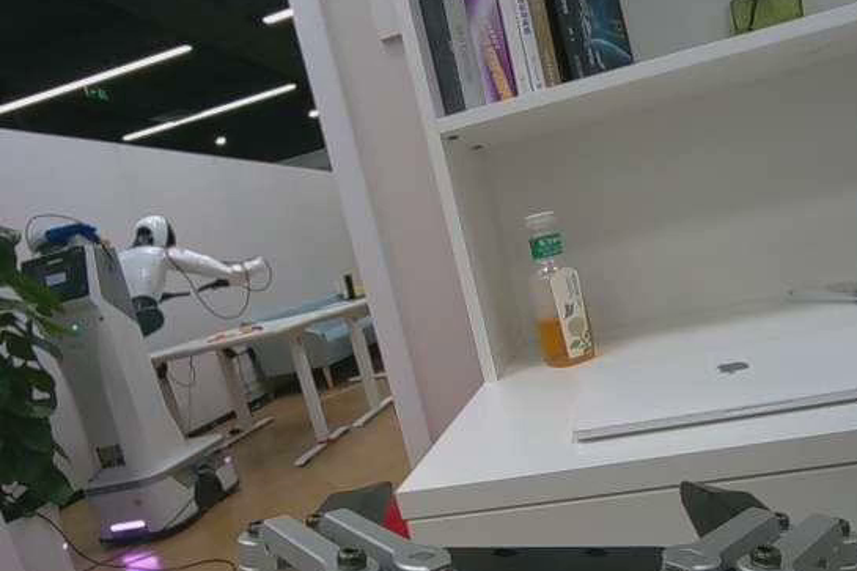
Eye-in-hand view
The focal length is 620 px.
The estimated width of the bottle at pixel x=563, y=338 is 6.3 centimeters.
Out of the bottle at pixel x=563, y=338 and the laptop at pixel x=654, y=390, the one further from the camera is the bottle.
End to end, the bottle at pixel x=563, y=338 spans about 19.6 centimeters.
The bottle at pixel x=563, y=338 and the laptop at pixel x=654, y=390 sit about 23.4 centimeters from each other.
